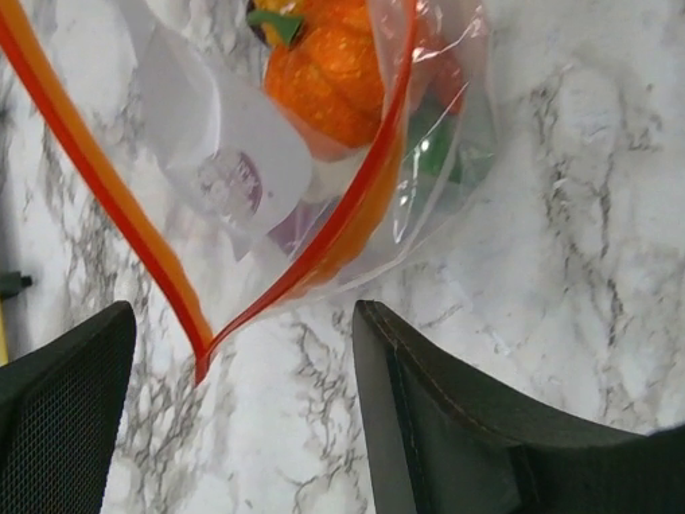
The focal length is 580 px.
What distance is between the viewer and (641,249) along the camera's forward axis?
10.94 inches

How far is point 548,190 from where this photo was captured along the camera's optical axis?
293mm

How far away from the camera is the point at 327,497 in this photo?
34.0 cm

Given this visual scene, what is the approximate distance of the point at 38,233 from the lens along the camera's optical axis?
43.6cm

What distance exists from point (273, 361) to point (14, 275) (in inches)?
8.71

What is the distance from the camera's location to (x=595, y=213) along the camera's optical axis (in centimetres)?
28.5

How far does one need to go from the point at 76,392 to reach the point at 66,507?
0.063 feet

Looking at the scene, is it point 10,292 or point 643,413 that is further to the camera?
point 10,292

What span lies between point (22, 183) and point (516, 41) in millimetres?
377

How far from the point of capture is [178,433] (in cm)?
38.3

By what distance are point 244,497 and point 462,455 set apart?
1.056ft

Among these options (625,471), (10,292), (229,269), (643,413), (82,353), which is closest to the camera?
(625,471)

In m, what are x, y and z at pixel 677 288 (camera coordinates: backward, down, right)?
(-0.273, 0.014, 0.145)

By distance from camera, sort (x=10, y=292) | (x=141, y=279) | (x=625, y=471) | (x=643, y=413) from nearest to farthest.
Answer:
(x=625, y=471) < (x=643, y=413) < (x=141, y=279) < (x=10, y=292)

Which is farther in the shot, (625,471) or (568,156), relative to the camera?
(568,156)

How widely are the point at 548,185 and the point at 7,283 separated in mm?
375

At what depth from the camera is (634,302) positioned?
28.0 cm

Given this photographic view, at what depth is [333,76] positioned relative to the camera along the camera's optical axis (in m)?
0.224

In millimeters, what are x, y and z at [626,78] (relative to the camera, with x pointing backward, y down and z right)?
(-279, -81, 128)

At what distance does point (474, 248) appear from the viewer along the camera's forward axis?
1.006 ft

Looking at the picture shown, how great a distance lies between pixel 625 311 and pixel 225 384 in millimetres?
226

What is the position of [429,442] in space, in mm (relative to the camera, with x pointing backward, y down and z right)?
(-91, 28, 13)

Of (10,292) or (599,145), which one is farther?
(10,292)
